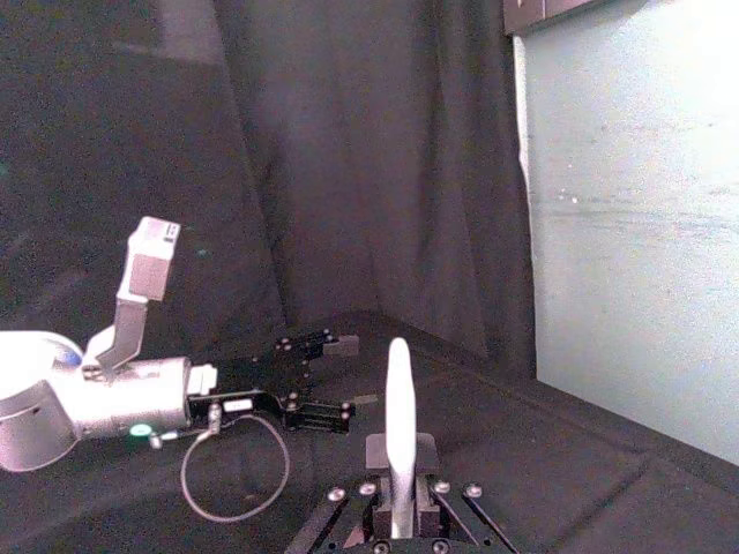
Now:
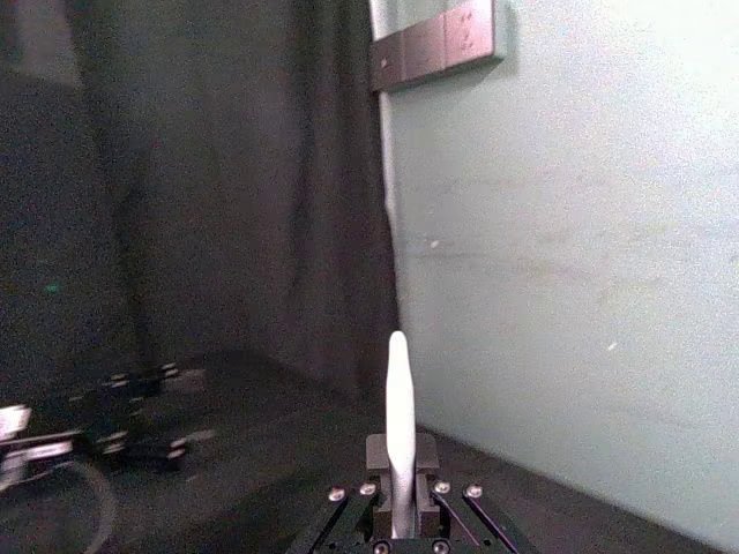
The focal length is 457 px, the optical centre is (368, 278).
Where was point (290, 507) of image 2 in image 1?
[443, 467]
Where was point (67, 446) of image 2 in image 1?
[252, 402]
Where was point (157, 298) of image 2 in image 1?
[296, 261]
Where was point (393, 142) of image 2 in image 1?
[526, 91]
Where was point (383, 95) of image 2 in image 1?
[517, 38]
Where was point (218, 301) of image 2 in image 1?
[350, 264]
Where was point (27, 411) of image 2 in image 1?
[216, 370]
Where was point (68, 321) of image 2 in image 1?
[224, 283]
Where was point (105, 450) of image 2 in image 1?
[287, 408]
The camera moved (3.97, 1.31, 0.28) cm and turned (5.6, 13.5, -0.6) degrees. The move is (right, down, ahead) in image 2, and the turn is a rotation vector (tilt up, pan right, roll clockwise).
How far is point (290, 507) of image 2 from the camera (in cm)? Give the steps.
In image 1: (443, 467)
Lens distortion: small
With the camera's turn undone = (443, 467) rotated by (-5.6, -13.5, 0.6) degrees = (333, 520)
Disparity in x = 333 - 290 = 43 px
Pixels from centre = 333 - 368 = -35 px
Depth = (focal length * move right - pixels from centre * move ahead) / disparity = (457 * 3.97 - (-35) * 0.28) / 43 = (1814.29 - (-9.8)) / 43 = 1824.09 / 43 = 42.4 cm
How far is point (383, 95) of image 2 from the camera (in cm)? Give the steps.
In image 1: (517, 38)
Lens distortion: small
With the camera's turn undone = (517, 38) rotated by (-5.6, -13.5, 0.6) degrees = (403, 103)
Disparity in x = 403 - 383 = 20 px
Pixels from centre = 403 - 368 = 35 px
Depth = (focal length * move right - pixels from centre * move ahead) / disparity = (457 * 3.97 - 35 * 0.28) / 20 = (1814.29 - 9.8) / 20 = 1804.49 / 20 = 90.2 cm
